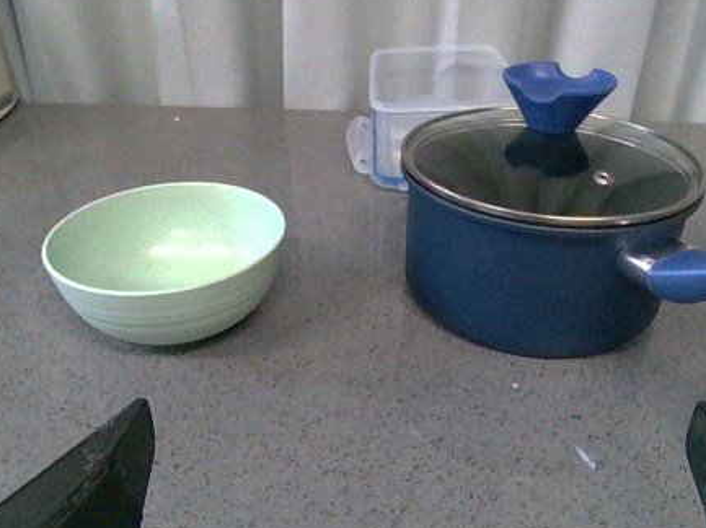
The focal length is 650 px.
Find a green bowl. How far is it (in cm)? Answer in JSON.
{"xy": [163, 264], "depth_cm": 41.9}
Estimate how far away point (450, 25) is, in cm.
68.6
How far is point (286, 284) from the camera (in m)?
0.422
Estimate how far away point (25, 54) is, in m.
0.743
